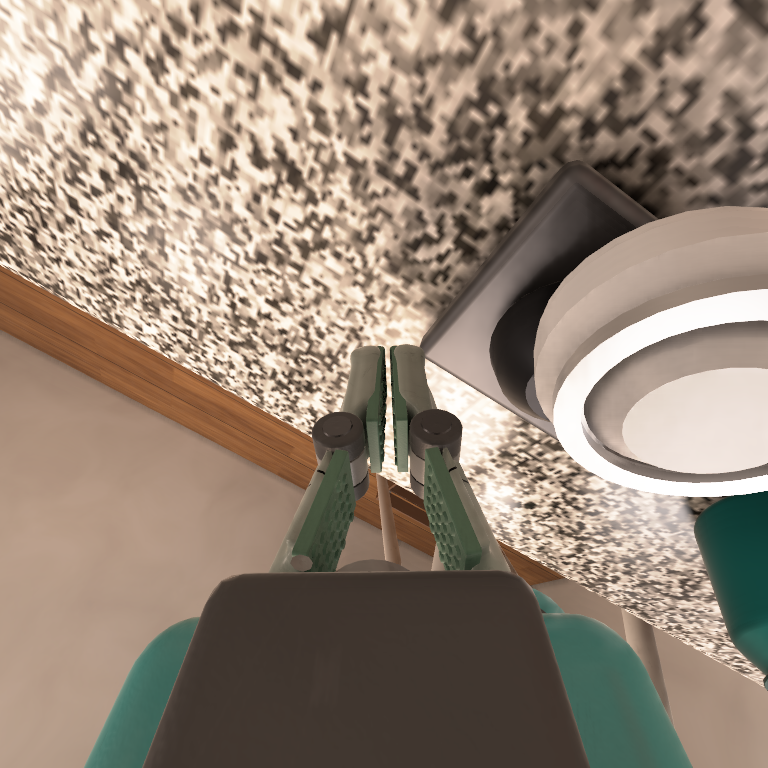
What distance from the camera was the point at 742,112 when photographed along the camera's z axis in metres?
0.096

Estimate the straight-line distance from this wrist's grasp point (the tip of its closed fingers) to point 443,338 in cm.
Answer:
3.6

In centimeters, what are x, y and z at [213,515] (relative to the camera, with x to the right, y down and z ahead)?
(-98.9, 76.3, 208.2)

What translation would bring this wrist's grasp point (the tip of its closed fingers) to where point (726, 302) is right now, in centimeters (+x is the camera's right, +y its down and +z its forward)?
(5.7, -1.7, -7.5)

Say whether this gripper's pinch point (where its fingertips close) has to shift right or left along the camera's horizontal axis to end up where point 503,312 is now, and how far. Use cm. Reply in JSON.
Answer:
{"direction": "right", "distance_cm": 4.4}

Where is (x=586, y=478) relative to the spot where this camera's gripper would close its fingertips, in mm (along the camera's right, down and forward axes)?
(115, 52, 71)

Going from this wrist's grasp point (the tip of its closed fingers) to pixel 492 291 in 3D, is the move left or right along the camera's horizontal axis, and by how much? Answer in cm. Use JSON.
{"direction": "right", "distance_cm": 3.8}

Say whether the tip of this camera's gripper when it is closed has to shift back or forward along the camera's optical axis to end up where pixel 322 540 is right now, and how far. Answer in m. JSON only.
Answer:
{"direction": "back", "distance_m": 0.057}

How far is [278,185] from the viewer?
0.470 feet

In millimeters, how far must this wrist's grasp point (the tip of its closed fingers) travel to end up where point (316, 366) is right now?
83

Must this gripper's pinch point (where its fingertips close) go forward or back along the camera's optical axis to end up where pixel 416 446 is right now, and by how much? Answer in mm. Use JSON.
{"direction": "back", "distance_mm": 37}

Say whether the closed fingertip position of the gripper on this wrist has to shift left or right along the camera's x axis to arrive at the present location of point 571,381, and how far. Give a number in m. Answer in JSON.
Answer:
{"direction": "right", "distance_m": 0.040}

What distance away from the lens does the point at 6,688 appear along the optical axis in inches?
55.72

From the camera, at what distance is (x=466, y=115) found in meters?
0.112

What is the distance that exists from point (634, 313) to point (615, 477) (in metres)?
0.049

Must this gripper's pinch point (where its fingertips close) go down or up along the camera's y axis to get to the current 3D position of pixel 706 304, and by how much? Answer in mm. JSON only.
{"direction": "up", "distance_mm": 16}

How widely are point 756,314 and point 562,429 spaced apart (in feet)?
0.137

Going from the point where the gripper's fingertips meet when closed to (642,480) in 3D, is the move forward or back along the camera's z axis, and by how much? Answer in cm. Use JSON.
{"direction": "back", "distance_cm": 4.2}

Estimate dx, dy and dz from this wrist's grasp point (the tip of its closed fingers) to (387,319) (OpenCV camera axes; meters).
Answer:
(0.000, -0.034, 0.036)
